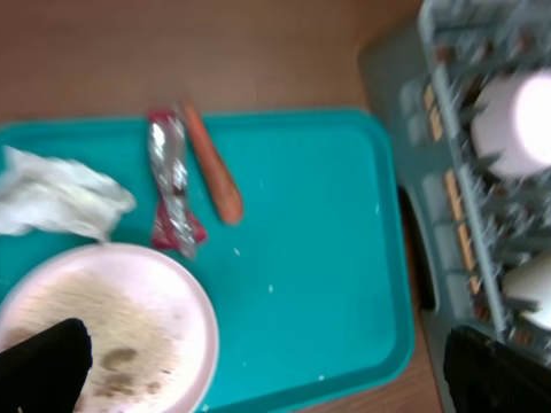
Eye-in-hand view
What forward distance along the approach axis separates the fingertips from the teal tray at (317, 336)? ~22.9 cm.
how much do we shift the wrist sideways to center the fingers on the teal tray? 5.3 cm to the right.
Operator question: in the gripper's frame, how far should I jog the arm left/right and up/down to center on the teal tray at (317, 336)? 5.3 cm to the right / 22.9 cm down.
